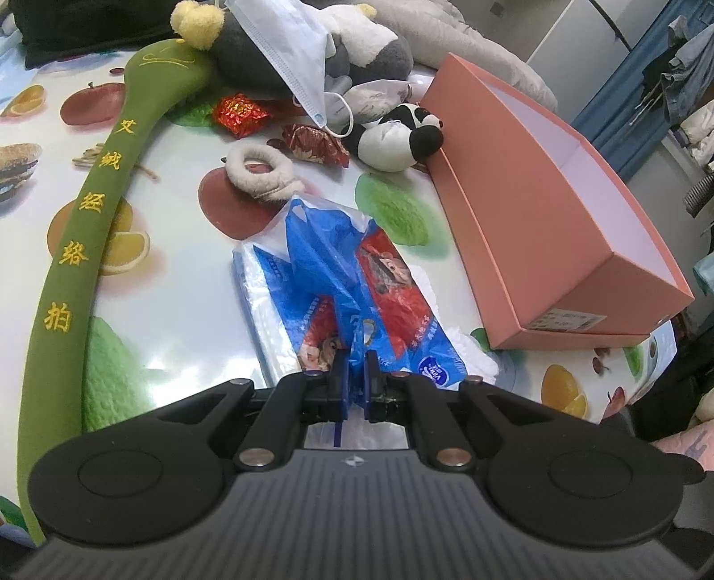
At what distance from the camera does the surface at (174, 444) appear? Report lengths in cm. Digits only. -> 5.8
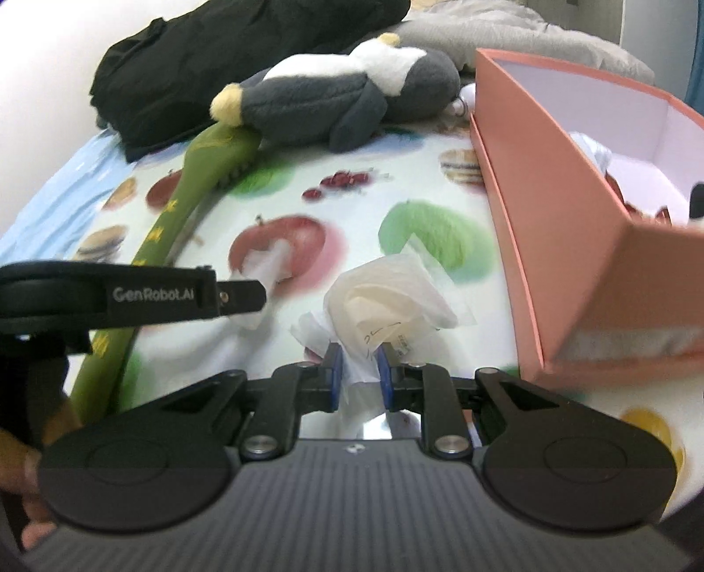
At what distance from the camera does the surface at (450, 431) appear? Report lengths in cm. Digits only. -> 6.1
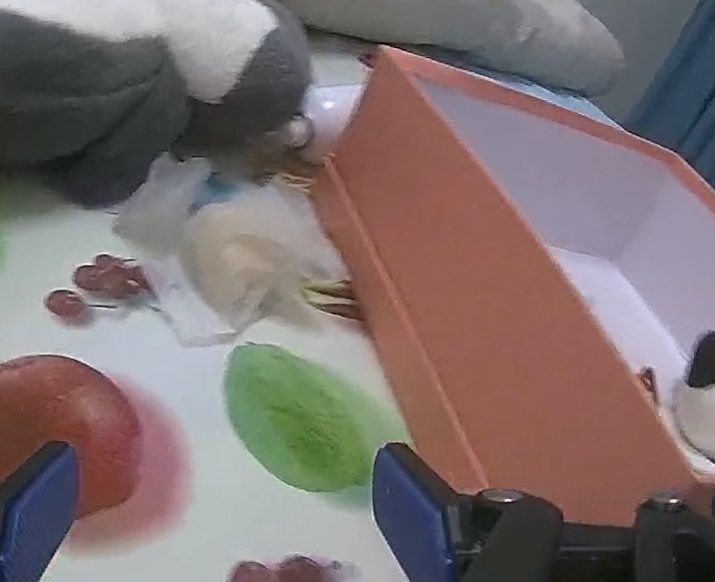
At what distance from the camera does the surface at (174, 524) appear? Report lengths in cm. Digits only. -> 27.0
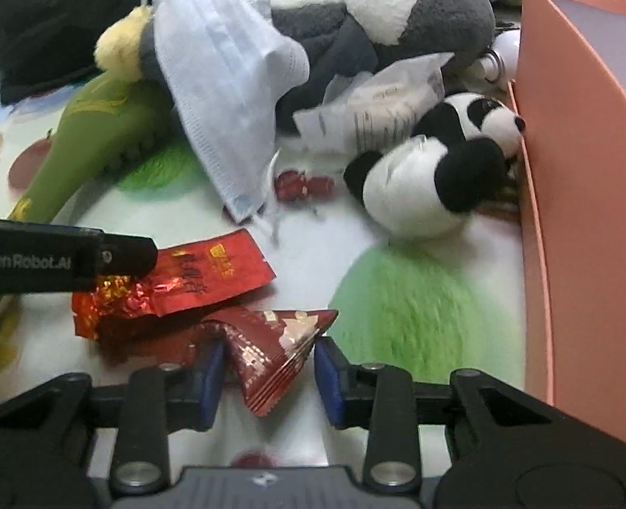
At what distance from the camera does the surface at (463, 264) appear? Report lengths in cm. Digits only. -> 21.9
